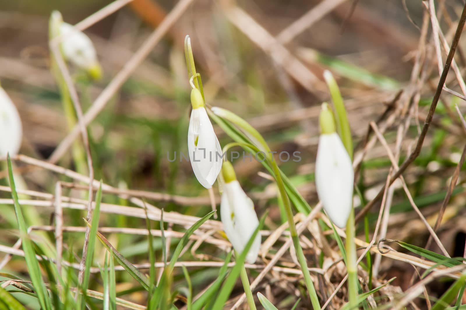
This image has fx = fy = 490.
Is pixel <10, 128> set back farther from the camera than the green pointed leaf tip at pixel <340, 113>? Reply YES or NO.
YES

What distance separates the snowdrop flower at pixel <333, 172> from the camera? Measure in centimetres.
Around 9.8 cm

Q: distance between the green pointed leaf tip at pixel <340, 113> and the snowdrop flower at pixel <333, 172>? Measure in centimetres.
Around 1.3 cm

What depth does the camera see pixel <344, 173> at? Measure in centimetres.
Around 9.8 cm

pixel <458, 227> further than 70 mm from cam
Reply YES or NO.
YES

